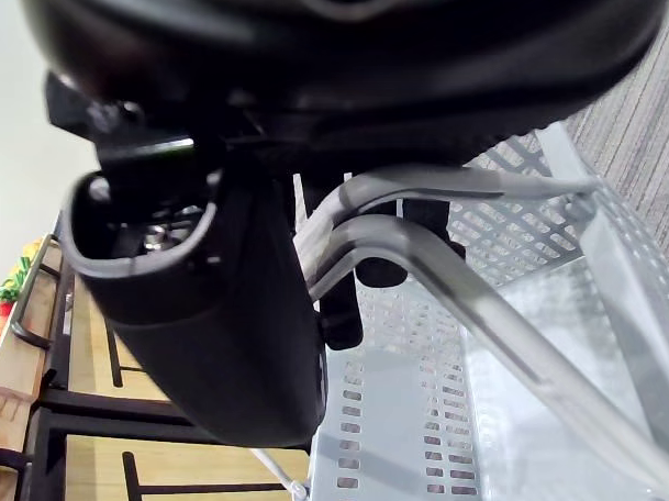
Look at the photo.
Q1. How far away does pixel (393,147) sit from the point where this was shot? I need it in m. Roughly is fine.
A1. 0.06 meters

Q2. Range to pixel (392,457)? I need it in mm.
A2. 269 millimeters

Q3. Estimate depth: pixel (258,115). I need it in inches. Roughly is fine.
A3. 2 inches

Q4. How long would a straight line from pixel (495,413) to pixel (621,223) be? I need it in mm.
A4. 222 millimeters

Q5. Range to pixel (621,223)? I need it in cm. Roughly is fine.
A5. 16 centimeters

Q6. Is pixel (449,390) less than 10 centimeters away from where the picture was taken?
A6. No

